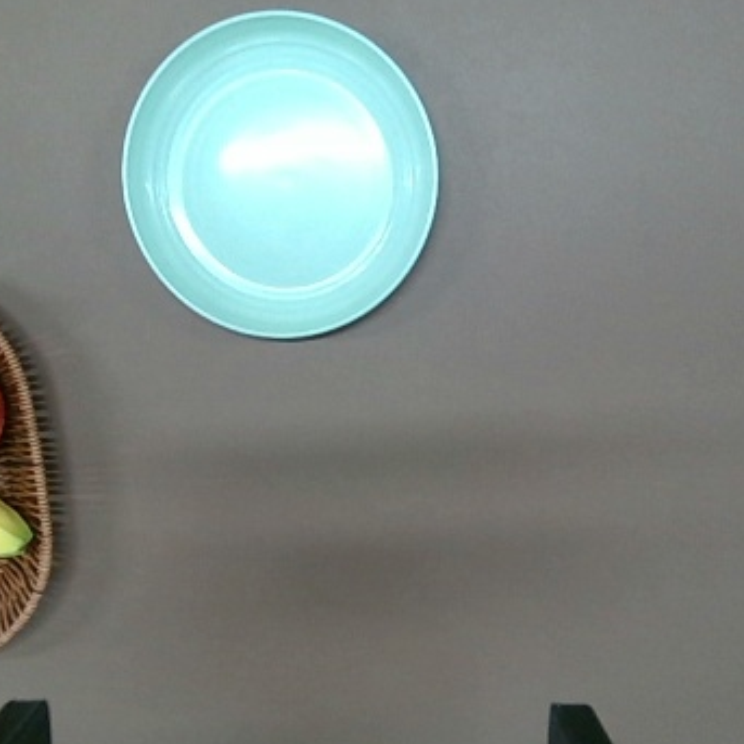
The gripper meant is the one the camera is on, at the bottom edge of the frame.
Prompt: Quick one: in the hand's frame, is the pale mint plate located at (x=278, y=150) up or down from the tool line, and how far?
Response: Up: 7.5 inches

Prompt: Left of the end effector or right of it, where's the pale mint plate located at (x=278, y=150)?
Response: Left

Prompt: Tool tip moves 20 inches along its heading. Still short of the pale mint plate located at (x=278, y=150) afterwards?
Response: No

